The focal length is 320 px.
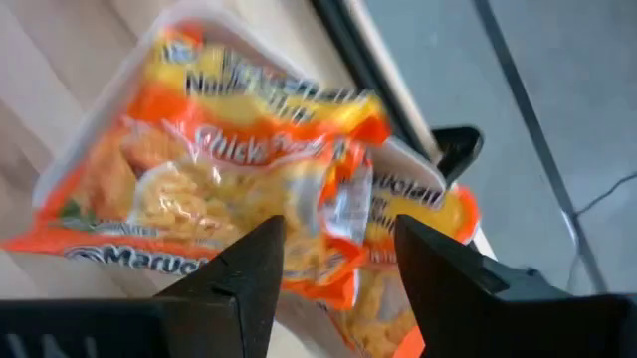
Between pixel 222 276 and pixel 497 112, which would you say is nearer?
pixel 222 276

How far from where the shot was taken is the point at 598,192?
160.3 cm

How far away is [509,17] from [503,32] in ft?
0.25

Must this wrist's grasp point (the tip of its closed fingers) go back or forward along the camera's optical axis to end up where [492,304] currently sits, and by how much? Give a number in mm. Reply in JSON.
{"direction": "back", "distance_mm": 51}

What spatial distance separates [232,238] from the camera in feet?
0.45

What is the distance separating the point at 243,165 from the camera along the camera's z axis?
13.6 cm

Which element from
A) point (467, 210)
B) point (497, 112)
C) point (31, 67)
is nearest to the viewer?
point (467, 210)

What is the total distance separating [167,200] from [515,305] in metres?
0.13

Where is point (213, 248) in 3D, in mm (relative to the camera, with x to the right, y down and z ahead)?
(-43, 29, 136)

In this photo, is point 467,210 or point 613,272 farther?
point 613,272

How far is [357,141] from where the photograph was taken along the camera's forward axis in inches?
5.54

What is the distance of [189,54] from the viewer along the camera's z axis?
0.15 metres

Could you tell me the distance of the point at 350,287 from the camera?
148mm

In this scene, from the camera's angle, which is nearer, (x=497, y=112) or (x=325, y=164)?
(x=325, y=164)

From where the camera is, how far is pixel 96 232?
0.14 metres

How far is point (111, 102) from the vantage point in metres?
0.15

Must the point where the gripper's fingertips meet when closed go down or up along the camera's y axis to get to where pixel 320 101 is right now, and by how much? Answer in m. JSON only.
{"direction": "up", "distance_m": 0.050}

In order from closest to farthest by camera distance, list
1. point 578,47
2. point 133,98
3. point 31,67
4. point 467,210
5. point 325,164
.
point 325,164, point 133,98, point 467,210, point 31,67, point 578,47

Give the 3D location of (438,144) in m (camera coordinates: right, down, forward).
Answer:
(0.109, -0.031, 0.293)

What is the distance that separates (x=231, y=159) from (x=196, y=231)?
0.03m

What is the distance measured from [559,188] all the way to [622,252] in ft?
1.73

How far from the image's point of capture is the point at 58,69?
0.692 feet

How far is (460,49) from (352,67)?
1193 millimetres

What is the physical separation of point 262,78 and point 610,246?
83.30 inches

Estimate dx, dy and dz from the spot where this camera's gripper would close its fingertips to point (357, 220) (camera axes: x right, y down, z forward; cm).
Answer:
(0.9, 0.2, 4.9)

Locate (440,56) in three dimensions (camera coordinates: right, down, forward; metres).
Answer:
(0.465, -0.461, 1.221)

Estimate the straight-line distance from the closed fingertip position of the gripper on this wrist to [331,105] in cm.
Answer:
5.5
